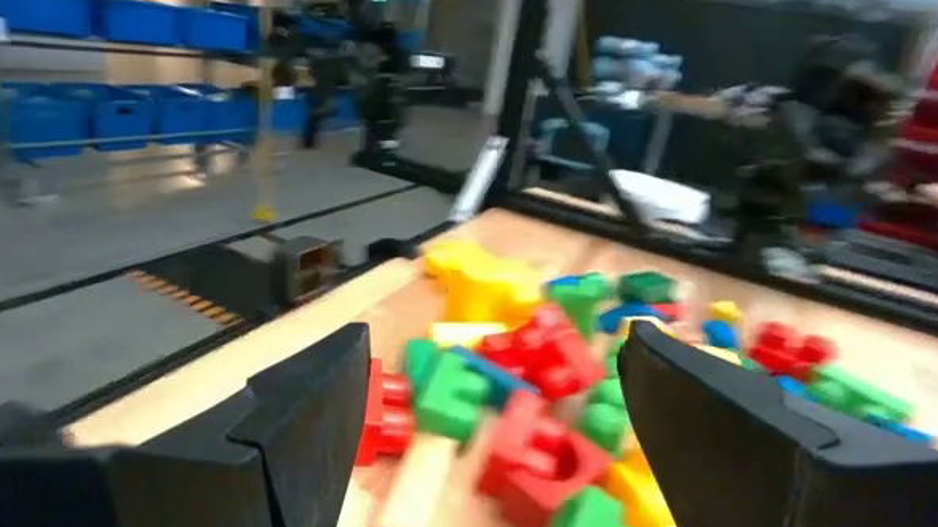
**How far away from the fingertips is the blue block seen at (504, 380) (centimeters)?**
~25.1cm.

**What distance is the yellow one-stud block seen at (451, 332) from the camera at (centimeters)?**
~39.6cm.

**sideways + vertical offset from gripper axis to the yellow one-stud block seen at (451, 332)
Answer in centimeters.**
Left by 0.9cm; down by 14.1cm.

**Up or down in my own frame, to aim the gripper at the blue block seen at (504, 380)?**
Down.

